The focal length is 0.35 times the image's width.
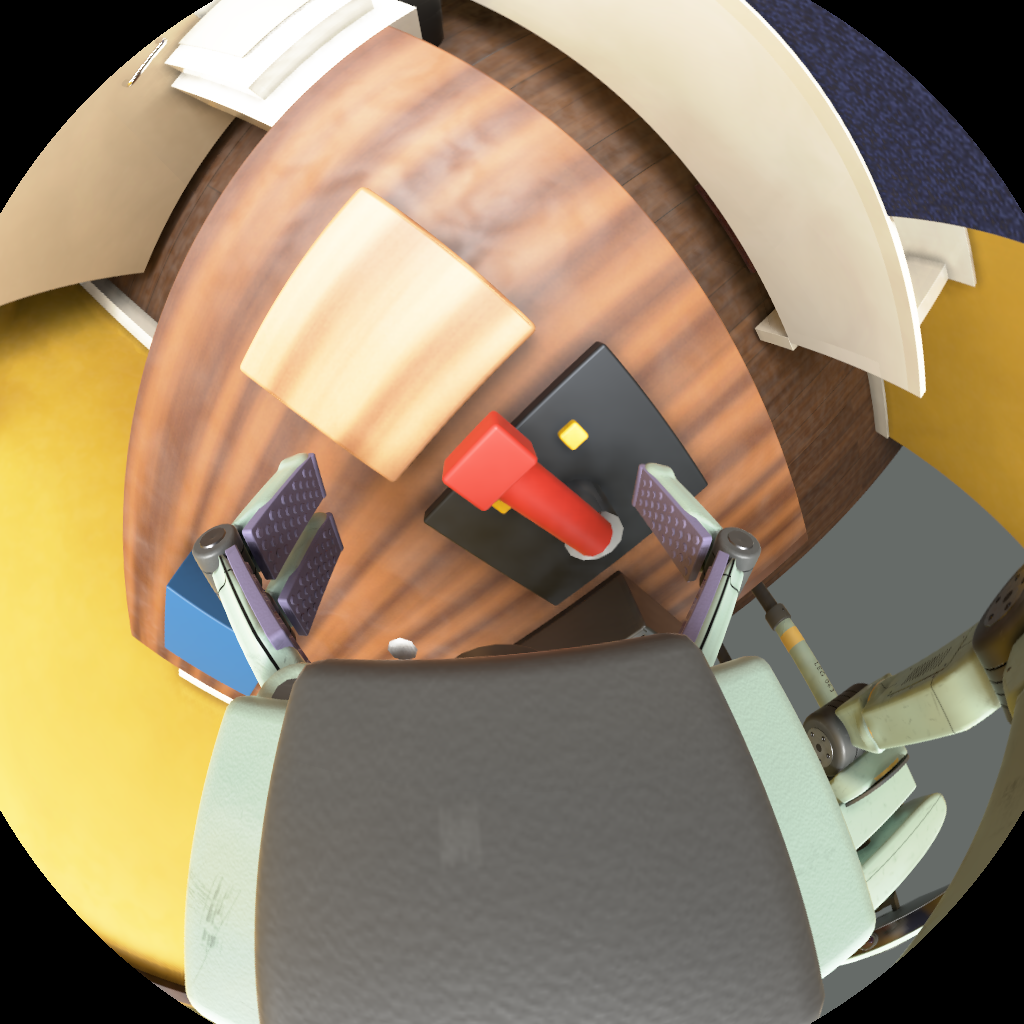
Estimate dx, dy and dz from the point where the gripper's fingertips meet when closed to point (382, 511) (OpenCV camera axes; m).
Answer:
(-0.069, 0.007, 0.078)

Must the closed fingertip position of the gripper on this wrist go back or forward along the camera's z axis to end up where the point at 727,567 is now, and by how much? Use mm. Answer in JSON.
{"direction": "back", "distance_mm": 50}

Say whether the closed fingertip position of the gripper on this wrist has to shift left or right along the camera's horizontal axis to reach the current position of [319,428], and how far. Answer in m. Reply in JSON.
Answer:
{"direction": "left", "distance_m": 0.079}

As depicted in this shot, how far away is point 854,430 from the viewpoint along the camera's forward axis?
1.132m

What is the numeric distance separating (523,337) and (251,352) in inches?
4.87

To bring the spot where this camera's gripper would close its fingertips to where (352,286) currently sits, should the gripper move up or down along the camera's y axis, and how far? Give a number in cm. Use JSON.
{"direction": "up", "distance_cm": 8.4}

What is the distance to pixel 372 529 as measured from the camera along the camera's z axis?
0.217 meters

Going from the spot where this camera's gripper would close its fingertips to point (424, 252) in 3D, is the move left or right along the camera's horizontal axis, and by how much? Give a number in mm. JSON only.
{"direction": "left", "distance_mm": 23}

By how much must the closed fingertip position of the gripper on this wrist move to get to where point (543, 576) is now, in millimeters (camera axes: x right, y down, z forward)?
(32, 51, 105)

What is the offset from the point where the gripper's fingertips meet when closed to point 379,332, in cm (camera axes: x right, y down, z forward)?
(-4.3, -6.6, -0.5)

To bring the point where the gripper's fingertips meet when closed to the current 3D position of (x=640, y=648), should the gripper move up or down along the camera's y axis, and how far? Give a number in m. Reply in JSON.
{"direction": "down", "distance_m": 0.017}

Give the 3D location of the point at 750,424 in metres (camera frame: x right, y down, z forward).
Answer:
(0.162, -0.059, 0.200)

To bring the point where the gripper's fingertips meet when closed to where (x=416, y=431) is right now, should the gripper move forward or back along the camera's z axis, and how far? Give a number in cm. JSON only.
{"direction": "forward", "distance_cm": 2.2}

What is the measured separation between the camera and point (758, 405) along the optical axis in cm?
19.3

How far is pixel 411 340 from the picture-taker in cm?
13.1

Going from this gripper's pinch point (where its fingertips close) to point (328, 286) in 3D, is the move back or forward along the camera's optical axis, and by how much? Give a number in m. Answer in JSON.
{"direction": "back", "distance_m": 0.020}

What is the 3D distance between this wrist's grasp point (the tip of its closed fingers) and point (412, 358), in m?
0.064

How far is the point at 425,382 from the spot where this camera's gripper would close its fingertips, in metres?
0.055

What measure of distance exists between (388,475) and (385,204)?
0.123 meters
